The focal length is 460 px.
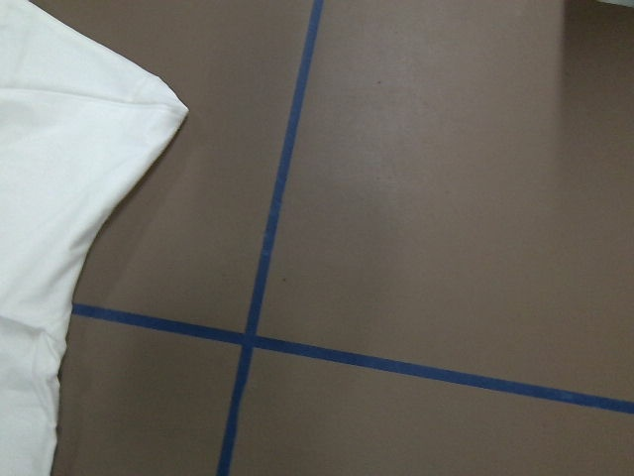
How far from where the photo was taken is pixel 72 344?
0.394 metres

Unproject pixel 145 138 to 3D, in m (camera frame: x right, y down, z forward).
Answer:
(-0.159, -0.090, 0.420)

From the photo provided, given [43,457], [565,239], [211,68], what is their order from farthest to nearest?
[211,68]
[565,239]
[43,457]

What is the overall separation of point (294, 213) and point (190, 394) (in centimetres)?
18.0

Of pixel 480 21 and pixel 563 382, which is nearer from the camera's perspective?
pixel 563 382

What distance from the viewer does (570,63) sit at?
460 mm

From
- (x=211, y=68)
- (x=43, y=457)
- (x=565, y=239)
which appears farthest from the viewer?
(x=211, y=68)

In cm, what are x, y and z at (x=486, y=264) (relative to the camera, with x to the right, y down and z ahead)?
(15.3, 2.5, 41.7)

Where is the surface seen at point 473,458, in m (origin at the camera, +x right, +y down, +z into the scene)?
(0.130, 0.186, 0.383)

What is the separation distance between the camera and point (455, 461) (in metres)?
0.382

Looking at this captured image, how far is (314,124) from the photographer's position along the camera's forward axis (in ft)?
1.446

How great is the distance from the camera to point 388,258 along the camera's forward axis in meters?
0.416

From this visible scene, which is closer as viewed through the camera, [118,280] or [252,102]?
[118,280]

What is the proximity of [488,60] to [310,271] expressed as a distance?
27.7cm

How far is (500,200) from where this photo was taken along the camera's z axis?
1.408 feet

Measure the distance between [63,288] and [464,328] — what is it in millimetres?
348

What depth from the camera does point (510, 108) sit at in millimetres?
448

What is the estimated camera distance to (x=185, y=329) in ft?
1.309

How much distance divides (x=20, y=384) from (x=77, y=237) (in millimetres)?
131

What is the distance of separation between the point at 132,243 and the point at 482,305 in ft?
1.049

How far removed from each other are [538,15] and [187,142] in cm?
37.9

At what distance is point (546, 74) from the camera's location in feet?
1.499

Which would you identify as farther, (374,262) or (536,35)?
(536,35)
